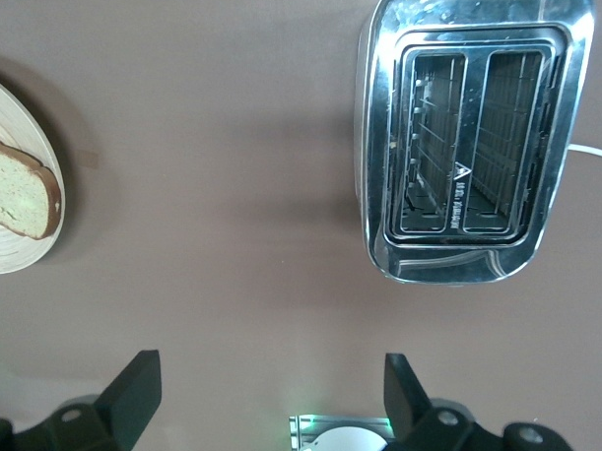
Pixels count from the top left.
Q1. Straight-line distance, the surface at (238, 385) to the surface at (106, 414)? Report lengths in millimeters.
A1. 591

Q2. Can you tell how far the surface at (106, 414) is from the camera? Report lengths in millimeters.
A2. 113

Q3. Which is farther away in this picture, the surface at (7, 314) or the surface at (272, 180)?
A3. surface at (7, 314)

